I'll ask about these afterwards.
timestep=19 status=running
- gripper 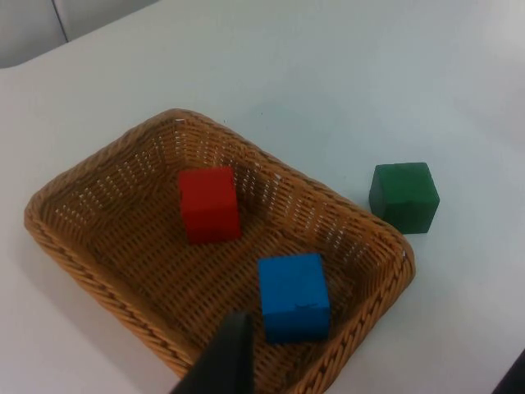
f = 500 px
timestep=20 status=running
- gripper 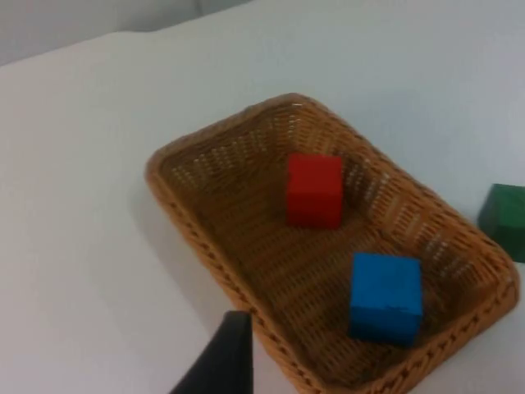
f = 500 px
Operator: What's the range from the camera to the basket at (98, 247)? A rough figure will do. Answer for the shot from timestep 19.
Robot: Around 469 millimetres.
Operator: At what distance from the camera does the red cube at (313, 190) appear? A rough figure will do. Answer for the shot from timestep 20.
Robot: About 444 millimetres from the camera.
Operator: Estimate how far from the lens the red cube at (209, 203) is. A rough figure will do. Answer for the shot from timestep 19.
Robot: Depth: 437 millimetres.
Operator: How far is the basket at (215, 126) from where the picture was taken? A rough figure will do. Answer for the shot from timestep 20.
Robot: Looks like 496 millimetres.
